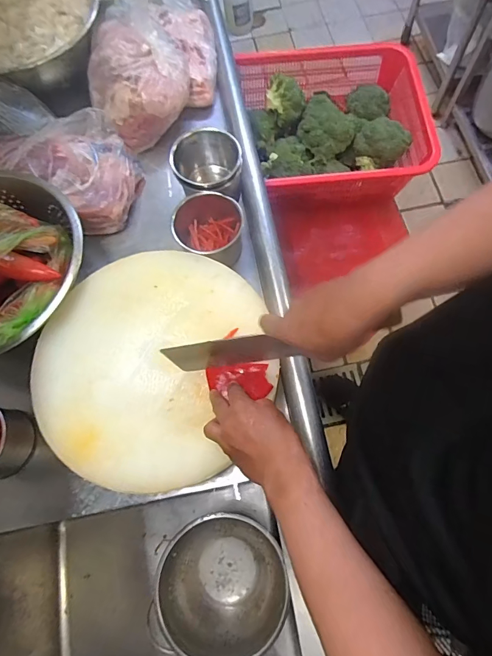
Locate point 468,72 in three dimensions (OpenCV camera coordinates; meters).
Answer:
(0.857, -0.983, 1.441)

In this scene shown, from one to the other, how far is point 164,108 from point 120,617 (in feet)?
3.487

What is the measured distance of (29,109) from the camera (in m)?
0.766

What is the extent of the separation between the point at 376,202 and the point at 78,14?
76.2 cm

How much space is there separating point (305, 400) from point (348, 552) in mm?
255

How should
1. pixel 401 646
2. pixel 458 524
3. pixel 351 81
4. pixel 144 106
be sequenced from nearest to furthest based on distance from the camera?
pixel 401 646 < pixel 458 524 < pixel 144 106 < pixel 351 81

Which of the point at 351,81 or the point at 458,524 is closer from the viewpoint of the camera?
the point at 458,524

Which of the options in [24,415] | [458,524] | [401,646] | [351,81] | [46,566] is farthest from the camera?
[351,81]

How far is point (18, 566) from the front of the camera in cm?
76.0

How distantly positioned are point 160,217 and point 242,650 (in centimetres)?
86.2

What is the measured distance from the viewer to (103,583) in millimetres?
881

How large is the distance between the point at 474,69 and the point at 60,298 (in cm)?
171.4

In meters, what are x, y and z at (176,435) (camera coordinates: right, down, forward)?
(-0.095, 0.148, 0.543)

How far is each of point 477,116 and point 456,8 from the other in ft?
1.567

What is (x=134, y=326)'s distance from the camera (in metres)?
0.604

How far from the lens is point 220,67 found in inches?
31.48

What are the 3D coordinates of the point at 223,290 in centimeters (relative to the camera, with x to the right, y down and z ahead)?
(-3.4, -6.1, 60.6)

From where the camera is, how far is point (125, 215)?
724 mm

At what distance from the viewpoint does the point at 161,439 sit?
1.777ft

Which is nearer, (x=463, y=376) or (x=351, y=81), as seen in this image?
(x=463, y=376)

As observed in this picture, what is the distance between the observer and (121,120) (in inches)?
29.11

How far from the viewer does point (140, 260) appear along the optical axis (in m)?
0.627

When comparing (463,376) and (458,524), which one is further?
(463,376)
